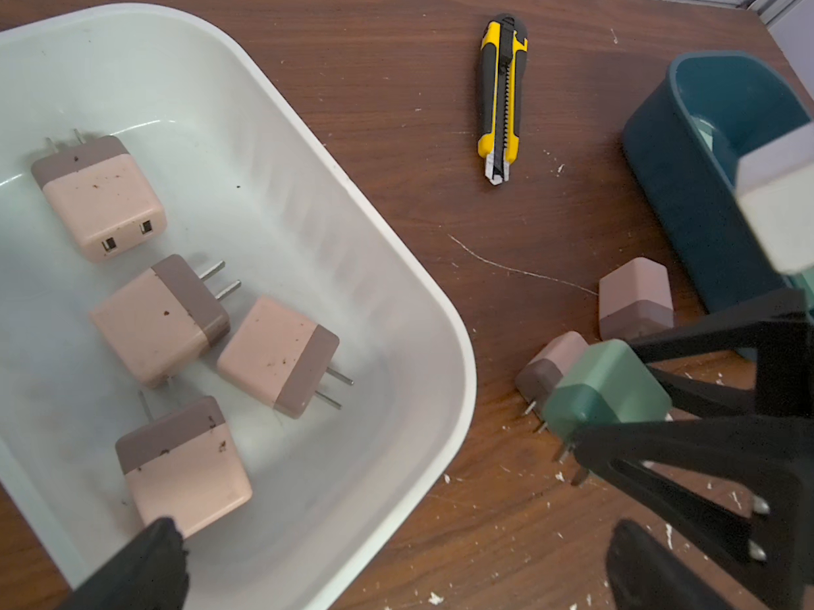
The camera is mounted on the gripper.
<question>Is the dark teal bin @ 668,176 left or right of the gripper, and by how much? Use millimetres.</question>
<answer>right: 219</answer>
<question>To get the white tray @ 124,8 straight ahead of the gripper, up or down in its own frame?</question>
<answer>up</answer>
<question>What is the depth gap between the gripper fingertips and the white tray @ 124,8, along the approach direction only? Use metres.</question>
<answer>0.18</answer>
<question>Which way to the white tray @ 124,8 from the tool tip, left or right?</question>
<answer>left</answer>
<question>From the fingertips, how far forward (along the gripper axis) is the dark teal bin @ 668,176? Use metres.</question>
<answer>0.28</answer>
